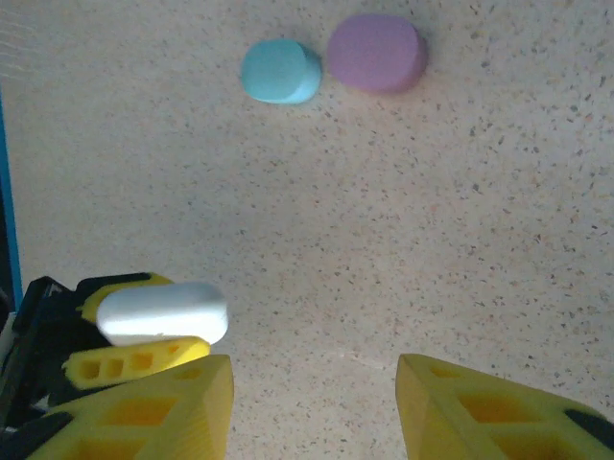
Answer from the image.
Query: What's the length of the vector from the closed white case at [163, 314] to the spot at pixel [156, 54]?
Result: The distance is about 297 millimetres.
Query: Let me check the distance from the spot at pixel [530, 333] to the spot at pixel [260, 362].
Result: Close to 213 millimetres.
Query: Quick one: depth of the spot at pixel [425, 273]?
Result: The spot at pixel [425, 273] sits about 237 millimetres away.
